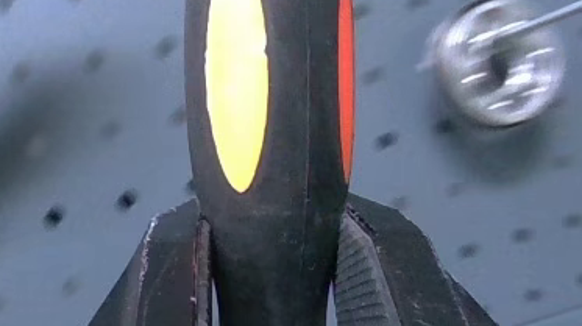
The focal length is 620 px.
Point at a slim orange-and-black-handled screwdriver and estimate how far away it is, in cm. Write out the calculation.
Pixel: (269, 28)
Endpoints: (191, 154), (350, 154)
Apparent size = 350 − 191 = 159 px
Actual size ≈ 2.3 cm
Depth = focal length × actual size / apparent size = 620 × 2.3 / 159 = 9.0 cm
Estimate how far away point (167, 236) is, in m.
0.09
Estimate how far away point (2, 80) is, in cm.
20.3
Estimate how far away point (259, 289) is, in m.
0.09
